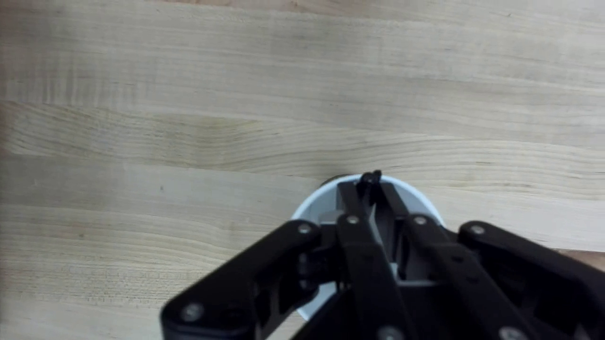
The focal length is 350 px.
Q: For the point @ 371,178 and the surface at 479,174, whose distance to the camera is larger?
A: the surface at 479,174
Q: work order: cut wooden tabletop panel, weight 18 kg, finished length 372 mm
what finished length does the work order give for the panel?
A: 372 mm
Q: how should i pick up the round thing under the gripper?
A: gently, by its rim or sides
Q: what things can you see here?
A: a black gripper, a round white container and a light wooden surface.
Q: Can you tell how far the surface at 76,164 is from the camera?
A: 28.4 cm
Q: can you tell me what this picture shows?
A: a black robotic gripper is reaching over a round white container that sits on a pale wood-grain surface.
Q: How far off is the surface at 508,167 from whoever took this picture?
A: 27.7 cm
